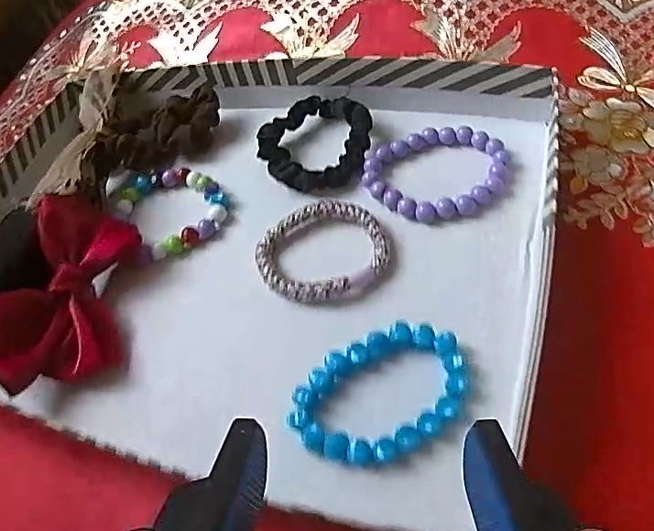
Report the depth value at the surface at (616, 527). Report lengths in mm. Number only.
162

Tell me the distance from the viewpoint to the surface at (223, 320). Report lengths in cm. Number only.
25.1

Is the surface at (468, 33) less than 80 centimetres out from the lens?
Yes.

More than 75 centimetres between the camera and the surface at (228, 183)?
No.

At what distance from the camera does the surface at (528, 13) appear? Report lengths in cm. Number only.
32.1

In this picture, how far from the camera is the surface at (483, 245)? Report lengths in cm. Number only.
24.2

